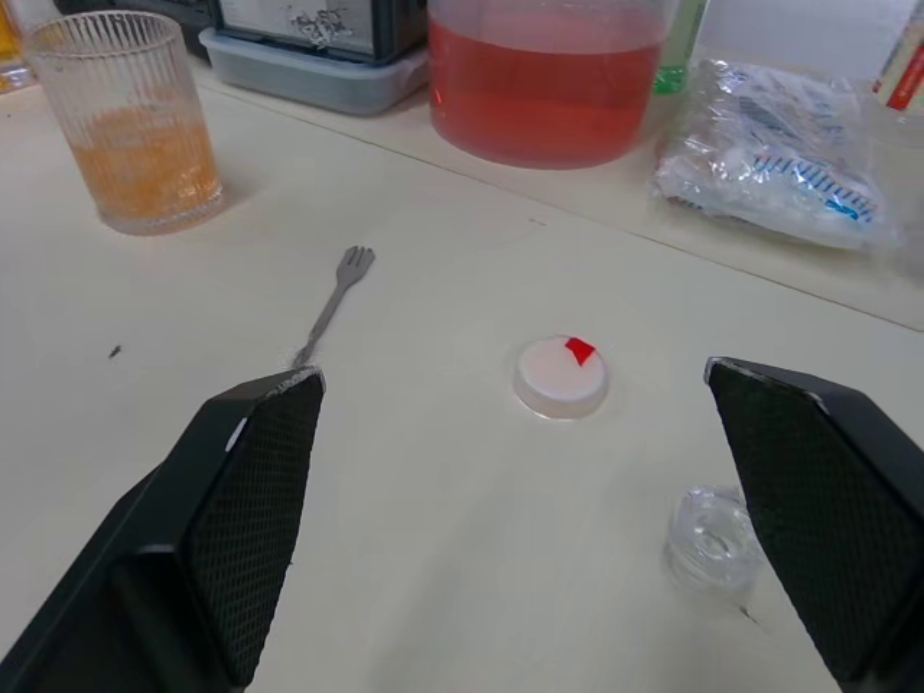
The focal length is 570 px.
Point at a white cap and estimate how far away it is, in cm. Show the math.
Location: (562, 376)
Edge pixels: (513, 376), (608, 376)
Size in pixels = 608 - 513 = 95 px
Physical size: about 3.9 cm
Distance = focal length * physical size / size in pixels = 570 * 3.9 / 95 = 23.4 cm
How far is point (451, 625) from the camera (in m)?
0.164
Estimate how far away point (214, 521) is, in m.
0.062
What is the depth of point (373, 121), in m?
0.426
